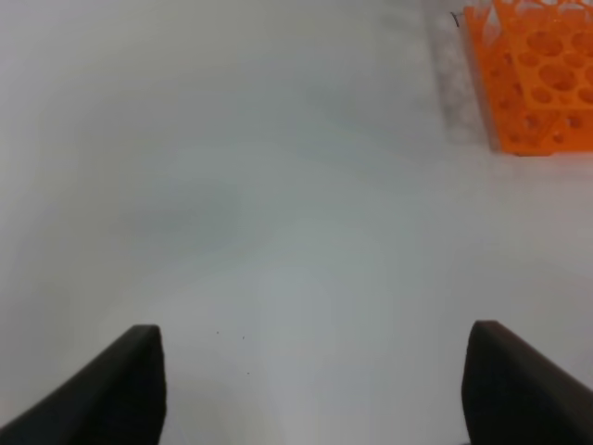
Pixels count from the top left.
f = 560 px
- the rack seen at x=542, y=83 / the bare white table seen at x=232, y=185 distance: 23.5 centimeters
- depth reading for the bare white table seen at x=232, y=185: 40.8 centimeters
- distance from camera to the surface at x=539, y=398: 9.1 centimeters
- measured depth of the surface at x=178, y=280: 36.8 centimeters
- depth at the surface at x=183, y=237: 38.4 centimeters
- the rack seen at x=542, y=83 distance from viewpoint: 40.7 centimeters
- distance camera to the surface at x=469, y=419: 12.1 centimeters
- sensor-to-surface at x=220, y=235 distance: 38.7 centimeters
